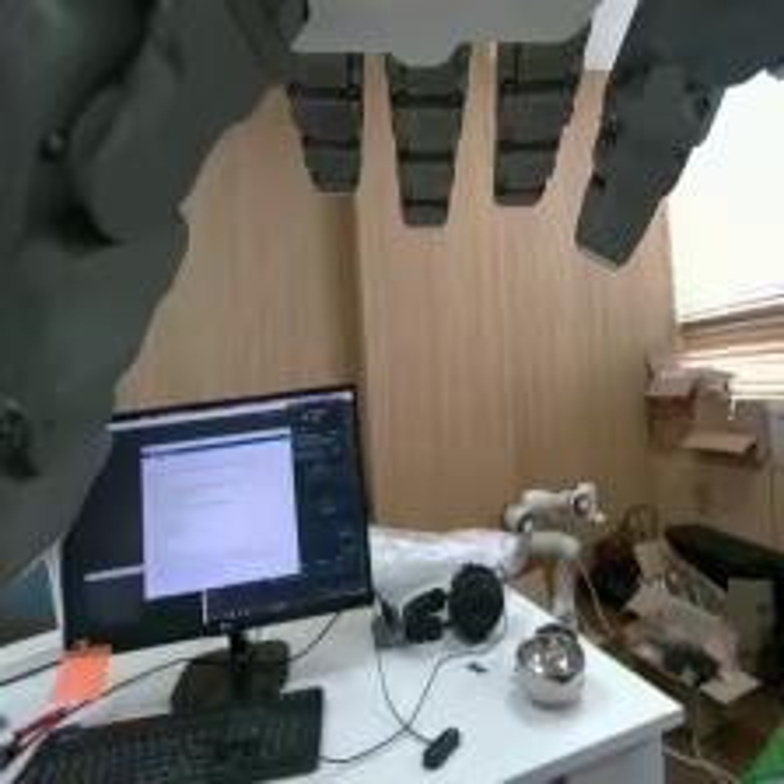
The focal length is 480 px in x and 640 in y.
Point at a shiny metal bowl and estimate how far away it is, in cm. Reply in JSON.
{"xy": [551, 666], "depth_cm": 74.9}
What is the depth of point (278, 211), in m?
2.605
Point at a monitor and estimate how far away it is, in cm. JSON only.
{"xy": [229, 519], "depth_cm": 88.4}
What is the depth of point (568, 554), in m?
2.581
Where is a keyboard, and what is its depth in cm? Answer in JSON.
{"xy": [278, 736], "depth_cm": 70.9}
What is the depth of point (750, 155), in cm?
269.4
